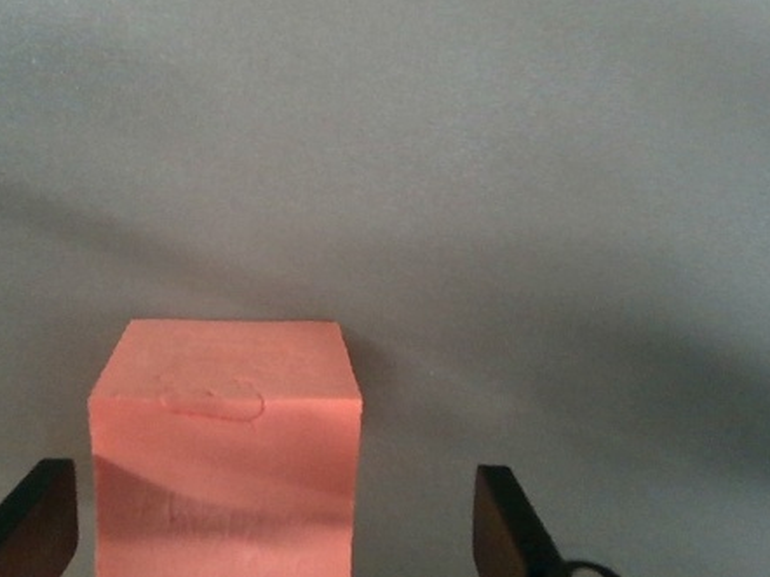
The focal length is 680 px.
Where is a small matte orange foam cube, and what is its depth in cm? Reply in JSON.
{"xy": [227, 422], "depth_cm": 14.1}
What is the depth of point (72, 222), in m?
0.19
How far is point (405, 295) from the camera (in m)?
0.20
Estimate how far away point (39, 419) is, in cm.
20.2
